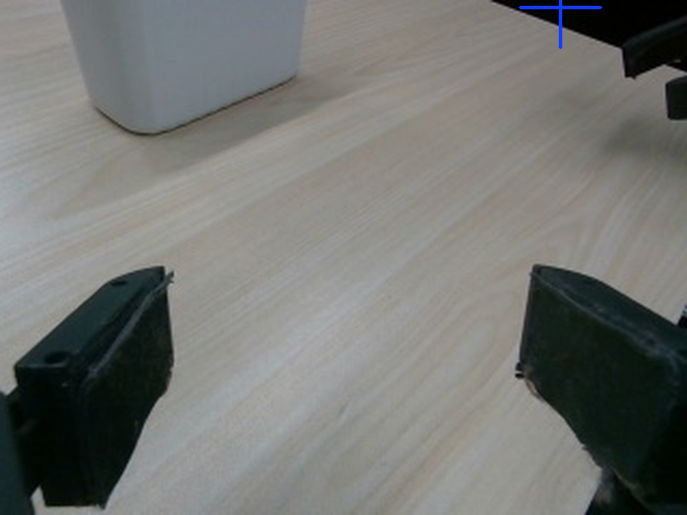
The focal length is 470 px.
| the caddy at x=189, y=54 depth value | 9.9 inches. |
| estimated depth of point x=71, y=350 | 2.5 inches. |
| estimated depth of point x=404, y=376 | 7.4 inches. |
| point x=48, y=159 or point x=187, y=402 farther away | Point x=48, y=159. |
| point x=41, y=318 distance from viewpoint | 7.0 inches. |
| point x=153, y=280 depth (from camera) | 3.5 inches. |
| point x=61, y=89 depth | 11.5 inches. |
